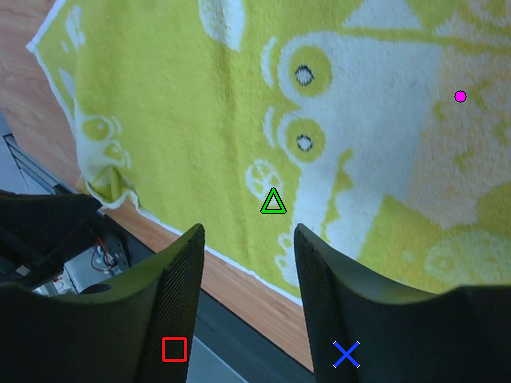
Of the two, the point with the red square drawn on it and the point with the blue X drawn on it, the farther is the point with the red square drawn on it.
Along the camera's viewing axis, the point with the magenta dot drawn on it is 12 centimeters out.
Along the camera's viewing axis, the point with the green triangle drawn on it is 21 centimeters out.
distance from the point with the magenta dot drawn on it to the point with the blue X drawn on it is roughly 10 centimeters
